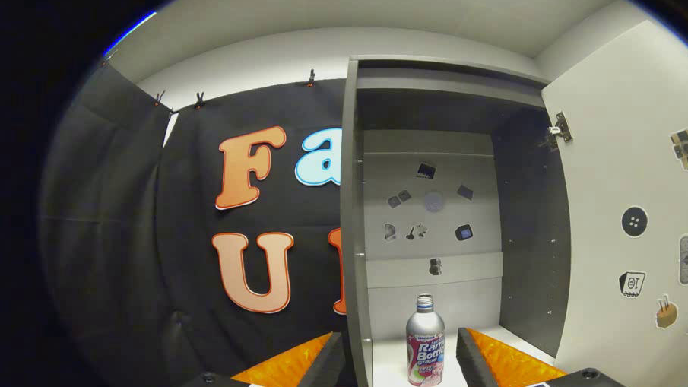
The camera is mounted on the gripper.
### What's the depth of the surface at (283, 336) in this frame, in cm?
68.4

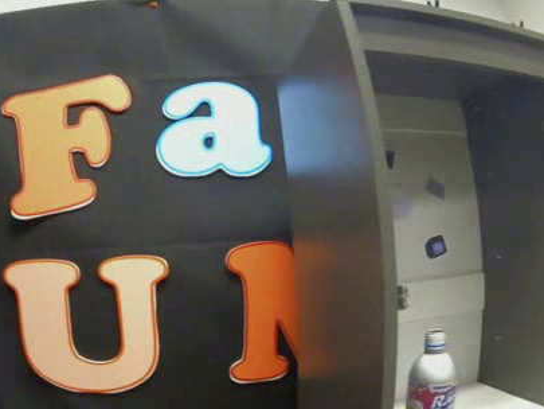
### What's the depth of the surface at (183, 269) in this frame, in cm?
78.8

